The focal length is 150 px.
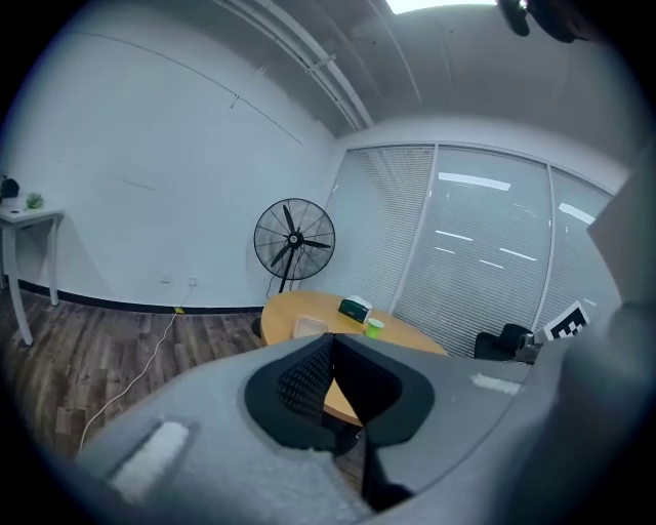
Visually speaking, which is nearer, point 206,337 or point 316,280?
point 206,337

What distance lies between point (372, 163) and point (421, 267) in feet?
3.985

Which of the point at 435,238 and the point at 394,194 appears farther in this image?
the point at 394,194

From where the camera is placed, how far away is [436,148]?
1090 mm

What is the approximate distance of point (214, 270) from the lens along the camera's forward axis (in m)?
1.310

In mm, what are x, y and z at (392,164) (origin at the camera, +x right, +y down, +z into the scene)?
(636, -992, 1373)

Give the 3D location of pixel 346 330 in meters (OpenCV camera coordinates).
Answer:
(0.075, 0.307, 0.647)

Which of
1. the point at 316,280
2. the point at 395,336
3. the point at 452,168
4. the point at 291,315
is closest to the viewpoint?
the point at 291,315

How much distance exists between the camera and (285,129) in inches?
51.37

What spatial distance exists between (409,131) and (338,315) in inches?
76.20

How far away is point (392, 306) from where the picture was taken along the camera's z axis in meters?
1.189

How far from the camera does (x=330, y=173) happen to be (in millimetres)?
1803

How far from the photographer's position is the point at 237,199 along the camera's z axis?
4.125 feet

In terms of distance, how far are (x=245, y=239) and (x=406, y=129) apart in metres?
2.099

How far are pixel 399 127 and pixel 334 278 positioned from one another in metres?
1.863

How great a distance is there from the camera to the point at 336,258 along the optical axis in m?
1.594

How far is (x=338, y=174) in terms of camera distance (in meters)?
1.754
